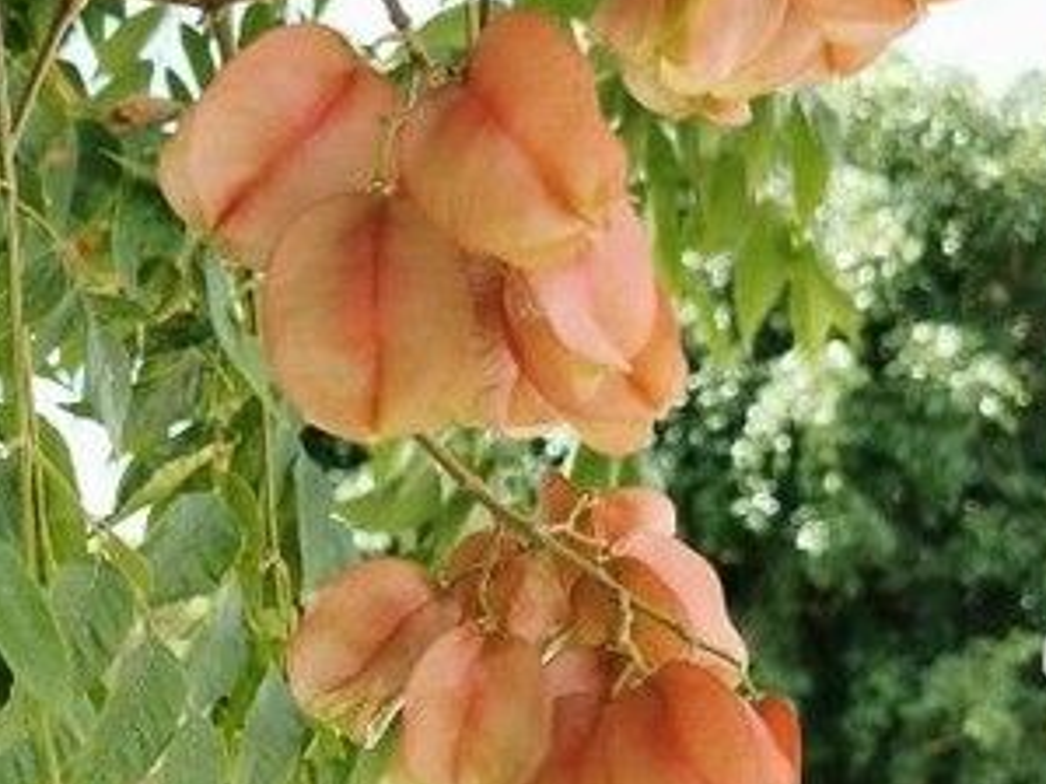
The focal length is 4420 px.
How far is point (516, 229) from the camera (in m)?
0.873
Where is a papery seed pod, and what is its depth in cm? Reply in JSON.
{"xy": [516, 148], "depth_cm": 86.9}
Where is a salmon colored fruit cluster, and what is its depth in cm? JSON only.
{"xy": [435, 236], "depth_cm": 90.0}
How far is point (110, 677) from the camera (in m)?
0.914
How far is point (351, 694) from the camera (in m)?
1.050
